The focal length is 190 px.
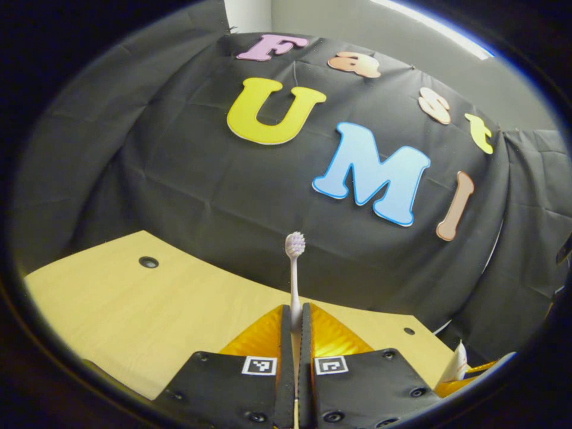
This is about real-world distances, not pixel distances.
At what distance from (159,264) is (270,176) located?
459 mm

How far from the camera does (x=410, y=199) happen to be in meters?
0.597

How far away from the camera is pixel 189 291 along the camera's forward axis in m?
0.403

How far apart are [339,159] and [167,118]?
2.193ft

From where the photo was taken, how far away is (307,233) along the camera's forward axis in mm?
610

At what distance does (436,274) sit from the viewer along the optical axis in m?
0.607

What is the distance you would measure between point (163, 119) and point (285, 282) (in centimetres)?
84.4

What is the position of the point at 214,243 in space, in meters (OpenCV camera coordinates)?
(-0.242, 0.109, 0.608)

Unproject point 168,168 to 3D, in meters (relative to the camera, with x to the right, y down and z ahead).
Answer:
(-0.414, -0.188, 0.566)

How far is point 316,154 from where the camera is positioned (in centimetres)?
58.3

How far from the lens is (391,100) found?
1.818 feet

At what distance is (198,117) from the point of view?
21.53 inches

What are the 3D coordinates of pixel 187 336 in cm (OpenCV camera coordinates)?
(-18.9, 25.7, 25.2)

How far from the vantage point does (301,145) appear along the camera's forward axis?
57.8 centimetres

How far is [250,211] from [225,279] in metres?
0.261

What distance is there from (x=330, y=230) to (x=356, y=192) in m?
0.168

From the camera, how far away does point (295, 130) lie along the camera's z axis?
57.0 centimetres

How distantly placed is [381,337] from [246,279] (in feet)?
1.685
